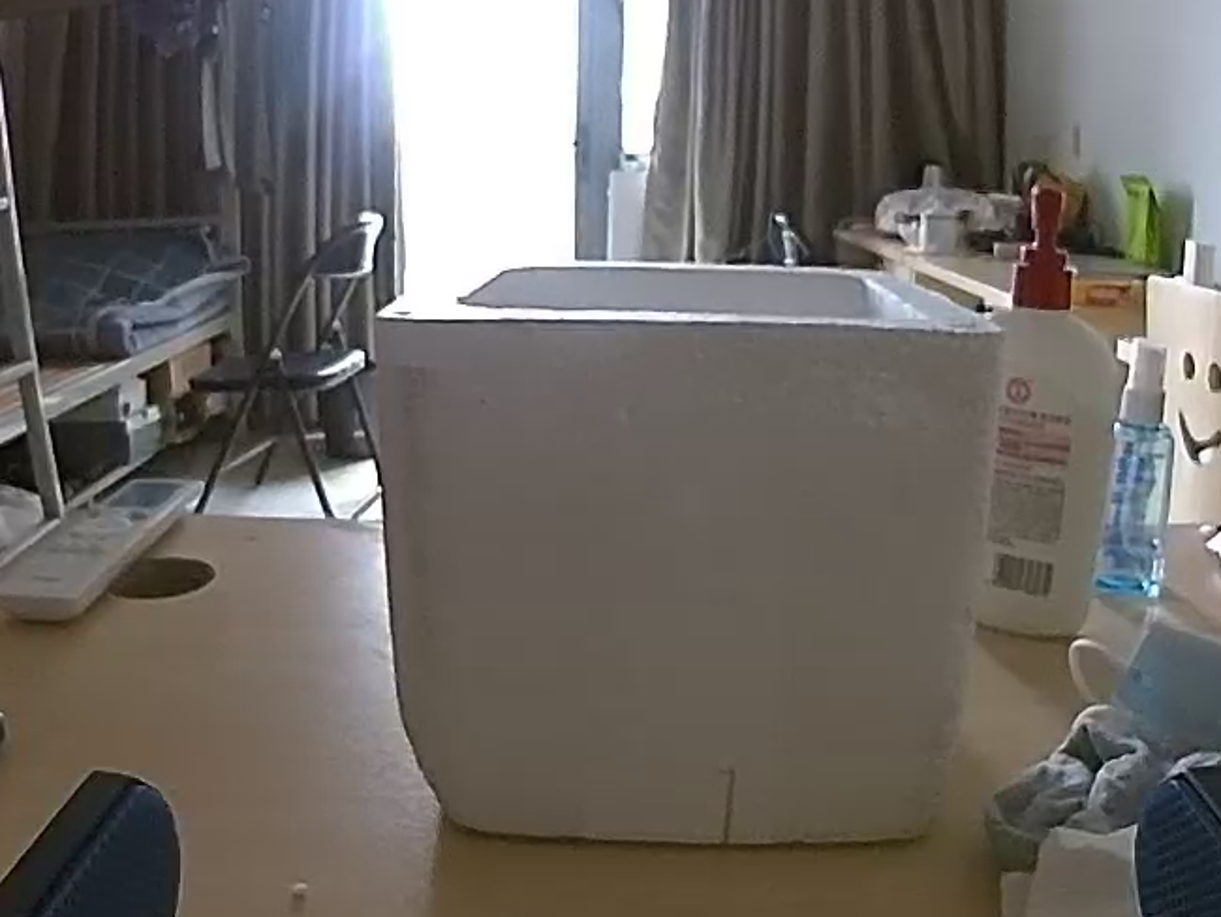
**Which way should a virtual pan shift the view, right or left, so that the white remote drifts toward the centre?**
left

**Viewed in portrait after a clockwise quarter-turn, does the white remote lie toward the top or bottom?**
top

